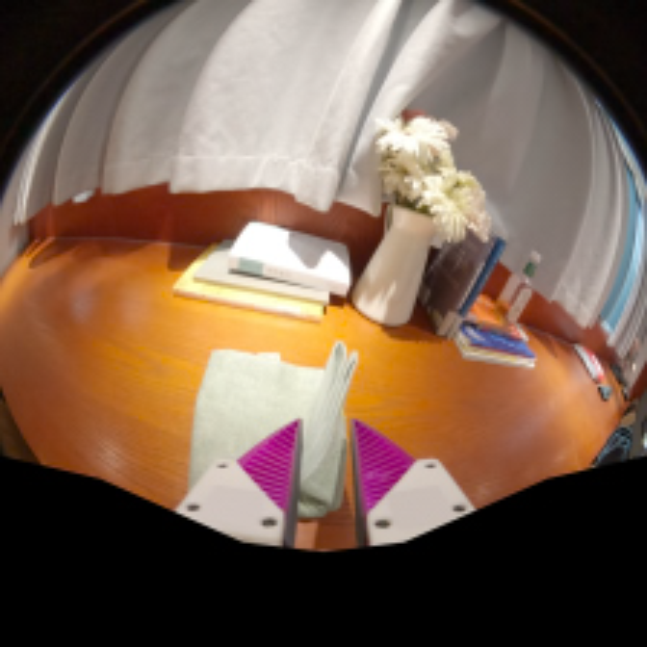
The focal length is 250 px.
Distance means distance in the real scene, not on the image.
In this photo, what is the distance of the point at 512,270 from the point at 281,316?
0.611 m

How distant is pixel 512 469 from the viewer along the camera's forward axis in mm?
261

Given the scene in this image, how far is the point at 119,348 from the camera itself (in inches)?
11.06

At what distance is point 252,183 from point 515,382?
2.321ft

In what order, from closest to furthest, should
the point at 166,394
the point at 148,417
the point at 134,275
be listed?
1. the point at 148,417
2. the point at 166,394
3. the point at 134,275

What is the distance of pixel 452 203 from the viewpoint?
0.955 feet

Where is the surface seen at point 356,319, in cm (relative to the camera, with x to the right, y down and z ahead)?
(6.1, -0.7, 47.3)

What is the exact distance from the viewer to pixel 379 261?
45.0 centimetres

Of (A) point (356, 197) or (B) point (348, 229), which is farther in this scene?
(B) point (348, 229)

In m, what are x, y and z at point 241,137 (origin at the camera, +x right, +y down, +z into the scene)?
(-0.147, -0.328, 0.338)

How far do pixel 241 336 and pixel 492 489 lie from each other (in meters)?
0.449

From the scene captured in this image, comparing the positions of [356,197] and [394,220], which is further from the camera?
[394,220]

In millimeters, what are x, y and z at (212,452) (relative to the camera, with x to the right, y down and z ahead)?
(-116, 134, 219)

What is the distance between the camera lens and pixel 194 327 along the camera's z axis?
0.356 metres

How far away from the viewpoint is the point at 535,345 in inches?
24.08

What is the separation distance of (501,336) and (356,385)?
16.92 inches

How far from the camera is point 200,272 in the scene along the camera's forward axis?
42.7 cm

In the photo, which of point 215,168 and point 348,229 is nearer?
point 215,168

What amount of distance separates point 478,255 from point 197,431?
20.42 inches

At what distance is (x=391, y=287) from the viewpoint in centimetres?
44.4

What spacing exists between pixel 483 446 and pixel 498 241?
0.353 meters

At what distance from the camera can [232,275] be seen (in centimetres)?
43.8

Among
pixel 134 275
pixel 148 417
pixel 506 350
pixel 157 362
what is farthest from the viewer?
pixel 506 350
